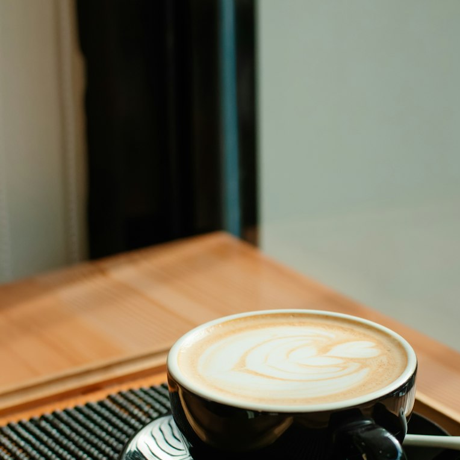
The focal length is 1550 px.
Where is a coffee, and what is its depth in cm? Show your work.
Position in the image: (290, 359)
Endpoints: (178, 361), (407, 357)
Apparent size = √((407 − 178)² + (361 − 357)²) = 229 px
True size ≈ 10.4 cm
Distance from the camera = focal length × true size / apparent size = 1550 × 10.4 / 229 = 70.4 cm
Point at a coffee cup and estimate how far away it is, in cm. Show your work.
Position in the image: (295, 408)
Endpoints: (169, 385), (405, 430)
Apparent size = √((405 − 169)² + (430 − 385)²) = 240 px
True size ≈ 10.5 cm
Distance from the camera = focal length × true size / apparent size = 1550 × 10.5 / 240 = 67.8 cm
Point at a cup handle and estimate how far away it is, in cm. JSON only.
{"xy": [374, 451], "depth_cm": 63.8}
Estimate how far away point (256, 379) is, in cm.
68.5
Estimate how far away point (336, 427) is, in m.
0.65
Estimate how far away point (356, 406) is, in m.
0.65
